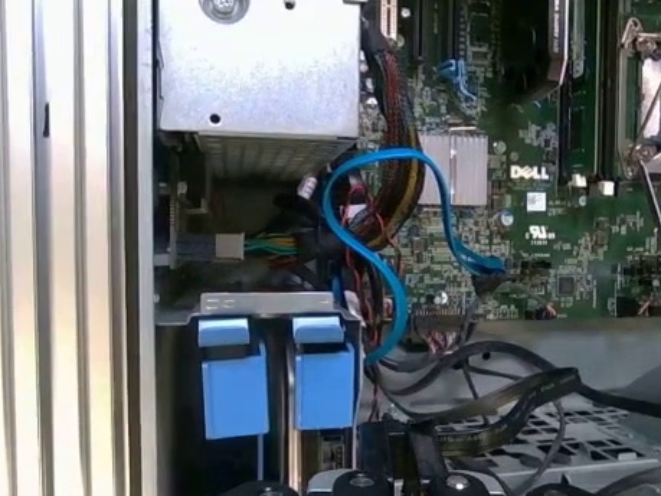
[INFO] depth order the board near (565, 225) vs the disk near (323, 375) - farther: board
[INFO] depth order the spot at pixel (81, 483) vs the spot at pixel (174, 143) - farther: spot at pixel (81, 483)
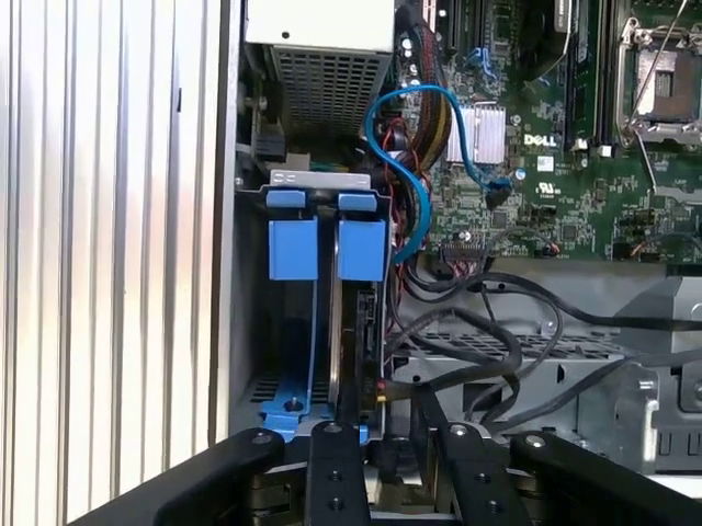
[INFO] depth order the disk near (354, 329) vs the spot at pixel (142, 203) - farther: spot at pixel (142, 203)
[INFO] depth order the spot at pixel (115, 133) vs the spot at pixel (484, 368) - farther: spot at pixel (115, 133)
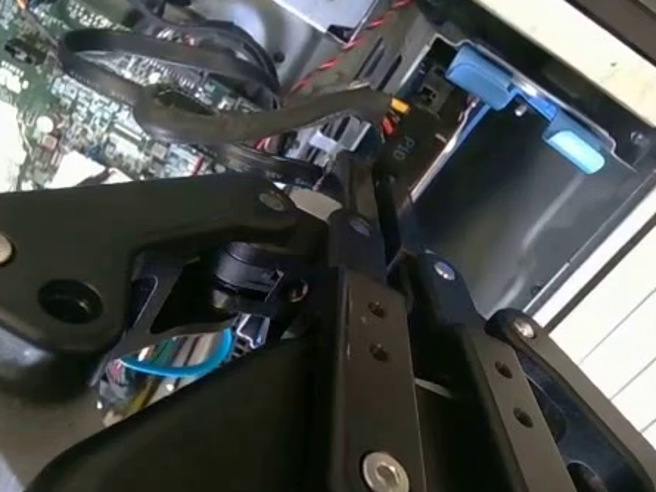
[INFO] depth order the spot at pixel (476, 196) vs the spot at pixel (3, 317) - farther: spot at pixel (476, 196)
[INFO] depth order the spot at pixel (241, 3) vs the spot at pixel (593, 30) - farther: spot at pixel (241, 3)
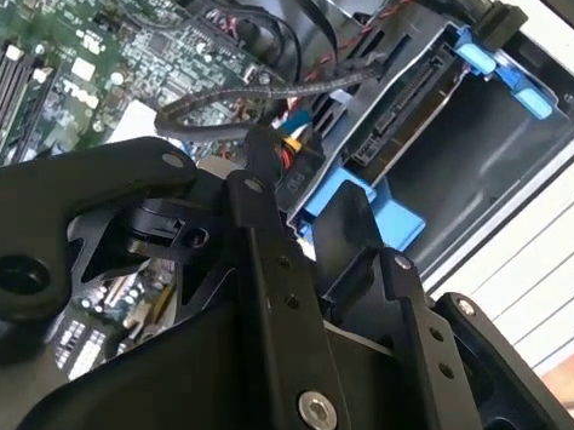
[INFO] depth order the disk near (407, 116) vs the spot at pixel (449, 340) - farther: disk near (407, 116)
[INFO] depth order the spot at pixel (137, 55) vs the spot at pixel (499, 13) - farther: spot at pixel (137, 55)
